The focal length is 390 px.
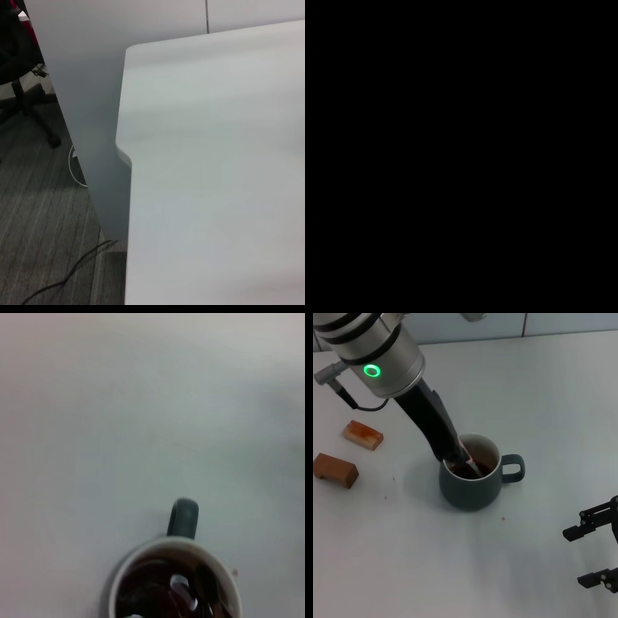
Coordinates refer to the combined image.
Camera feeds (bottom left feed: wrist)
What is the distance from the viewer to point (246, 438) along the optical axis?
36.9 cm

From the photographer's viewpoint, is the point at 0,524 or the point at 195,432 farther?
the point at 195,432

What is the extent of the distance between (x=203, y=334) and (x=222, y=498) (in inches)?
7.11

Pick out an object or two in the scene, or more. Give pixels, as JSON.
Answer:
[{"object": "cup", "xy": [145, 564]}]

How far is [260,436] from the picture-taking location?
37.1cm

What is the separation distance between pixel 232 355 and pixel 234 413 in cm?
6.8

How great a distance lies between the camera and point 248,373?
39.7 cm

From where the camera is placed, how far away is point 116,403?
0.369 meters

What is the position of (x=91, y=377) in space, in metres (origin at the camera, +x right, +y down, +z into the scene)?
(-0.059, -0.086, 0.377)

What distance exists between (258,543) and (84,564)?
0.147 meters

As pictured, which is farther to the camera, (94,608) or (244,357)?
(244,357)

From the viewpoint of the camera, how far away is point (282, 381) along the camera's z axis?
0.398m

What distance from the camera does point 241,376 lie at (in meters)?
0.395

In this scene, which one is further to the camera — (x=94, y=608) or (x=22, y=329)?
(x=22, y=329)

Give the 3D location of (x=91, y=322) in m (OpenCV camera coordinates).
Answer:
(-0.062, -0.147, 0.401)

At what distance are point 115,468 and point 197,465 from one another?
75 mm

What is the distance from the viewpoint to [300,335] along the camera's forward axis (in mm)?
422

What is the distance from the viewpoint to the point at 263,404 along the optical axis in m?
0.386
